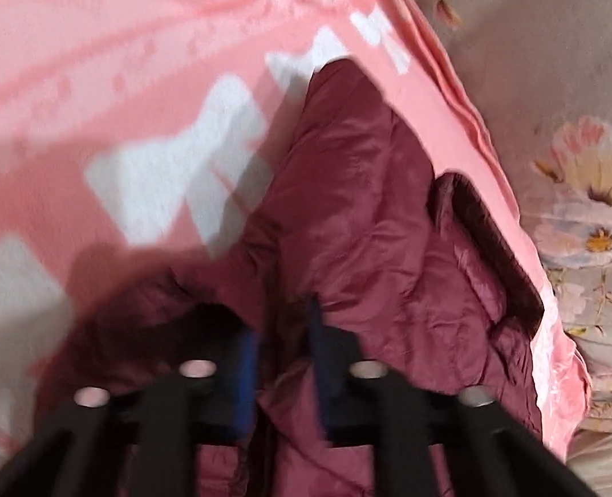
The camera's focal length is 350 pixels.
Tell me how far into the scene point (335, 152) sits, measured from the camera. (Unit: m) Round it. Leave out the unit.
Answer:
0.18
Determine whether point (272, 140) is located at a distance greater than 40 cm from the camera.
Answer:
nope
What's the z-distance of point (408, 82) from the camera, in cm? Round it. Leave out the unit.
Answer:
34
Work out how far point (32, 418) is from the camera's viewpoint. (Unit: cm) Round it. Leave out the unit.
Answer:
8
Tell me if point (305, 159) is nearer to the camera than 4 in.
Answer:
nope
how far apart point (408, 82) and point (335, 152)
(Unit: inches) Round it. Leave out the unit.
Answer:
9
